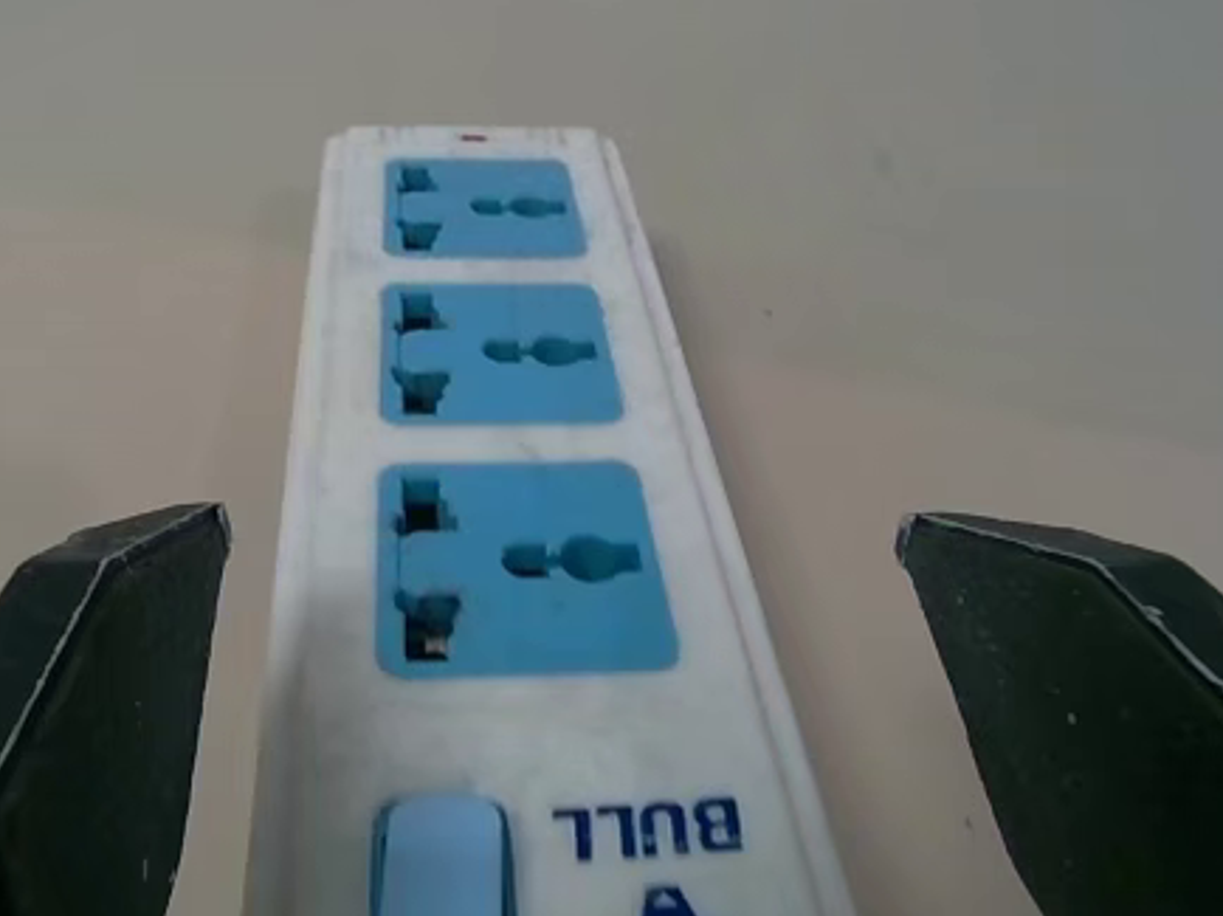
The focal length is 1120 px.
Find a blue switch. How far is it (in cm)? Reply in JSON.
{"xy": [446, 889], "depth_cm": 9.6}
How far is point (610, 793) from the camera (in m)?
0.105
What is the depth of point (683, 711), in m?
0.112
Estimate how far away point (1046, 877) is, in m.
0.083
